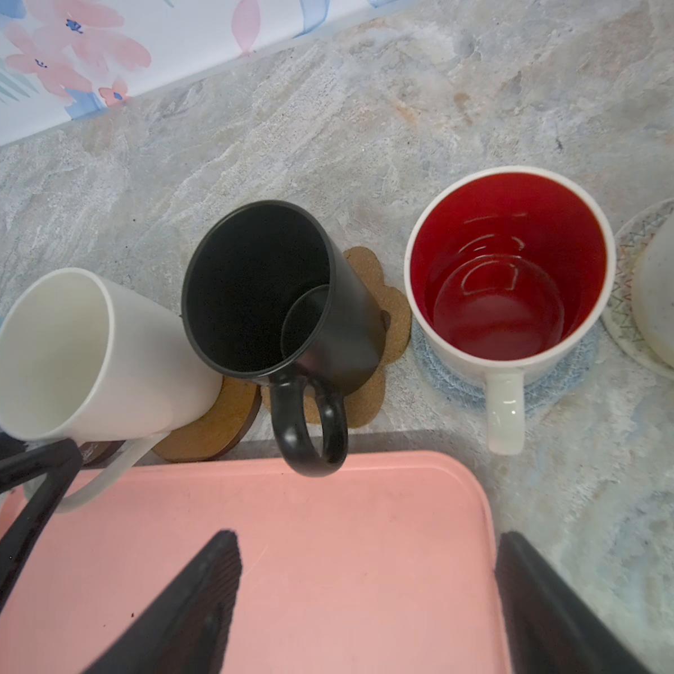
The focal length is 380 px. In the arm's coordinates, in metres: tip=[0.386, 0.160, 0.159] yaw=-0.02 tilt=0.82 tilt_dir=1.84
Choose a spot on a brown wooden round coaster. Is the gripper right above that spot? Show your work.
Brown wooden round coaster: pixel (212, 426)
Where the gripper would land: (433, 500)
Offset right in the picture ≈ -0.153 m
Offset up in the picture ≈ 0.045 m
Picture right, in the arm's axes = (cos(yaw), sin(yaw)) = (cos(-0.02), sin(-0.02)) = (1.000, -0.020)
Picture up, in the arm's axes = (-sin(yaw), cos(yaw)) = (0.020, 1.000)
Move = offset right · picture right + offset up · picture up = -0.153 · (1.000, -0.020) + 0.045 · (0.020, 1.000) = (-0.152, 0.048) m
Goal = tip + move = (0.386, 0.160) + (-0.152, 0.048) = (0.234, 0.208) m
Distance to move = √((-0.152)² + 0.048²) = 0.159 m
Lined up (within 0.02 m)? 0.159 ≥ 0.02, so no
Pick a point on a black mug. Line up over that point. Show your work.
Black mug: pixel (265, 292)
Where the gripper would land: (433, 500)
Offset right in the picture ≈ -0.093 m
Offset up in the picture ≈ 0.117 m
Picture right, in the arm's axes = (cos(yaw), sin(yaw)) = (cos(-0.02), sin(-0.02)) = (1.000, -0.020)
Picture up, in the arm's axes = (-sin(yaw), cos(yaw)) = (0.020, 1.000)
Move = offset right · picture right + offset up · picture up = -0.093 · (1.000, -0.020) + 0.117 · (0.020, 1.000) = (-0.091, 0.119) m
Goal = tip + move = (0.386, 0.160) + (-0.091, 0.119) = (0.295, 0.279) m
Distance to move = √((-0.091)² + 0.119²) = 0.150 m
Lined up to begin with (within 0.02 m)? 0.150 ≥ 0.02, so no
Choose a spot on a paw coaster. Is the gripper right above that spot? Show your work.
Paw coaster: pixel (397, 324)
Where the gripper would land: (433, 500)
Offset right in the picture ≈ -0.018 m
Offset up in the picture ≈ 0.103 m
Picture right, in the arm's axes = (cos(yaw), sin(yaw)) = (cos(-0.02), sin(-0.02)) = (1.000, -0.020)
Picture up, in the arm's axes = (-sin(yaw), cos(yaw)) = (0.020, 1.000)
Move = offset right · picture right + offset up · picture up = -0.018 · (1.000, -0.020) + 0.103 · (0.020, 1.000) = (-0.016, 0.103) m
Goal = tip + move = (0.386, 0.160) + (-0.016, 0.103) = (0.370, 0.263) m
Distance to move = √((-0.016)² + 0.103²) = 0.104 m
Lined up (within 0.02 m)? 0.104 ≥ 0.02, so no
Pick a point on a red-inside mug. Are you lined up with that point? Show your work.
Red-inside mug: pixel (504, 274)
Where the gripper would land: (433, 500)
Offset right in the picture ≈ 0.052 m
Offset up in the picture ≈ 0.121 m
Picture right, in the arm's axes = (cos(yaw), sin(yaw)) = (cos(-0.02), sin(-0.02)) = (1.000, -0.020)
Picture up, in the arm's axes = (-sin(yaw), cos(yaw)) = (0.020, 1.000)
Move = offset right · picture right + offset up · picture up = 0.052 · (1.000, -0.020) + 0.121 · (0.020, 1.000) = (0.054, 0.120) m
Goal = tip + move = (0.386, 0.160) + (0.054, 0.120) = (0.440, 0.280) m
Distance to move = √(0.054² + 0.120²) = 0.132 m
Lined up (within 0.02 m)? 0.132 ≥ 0.02, so no
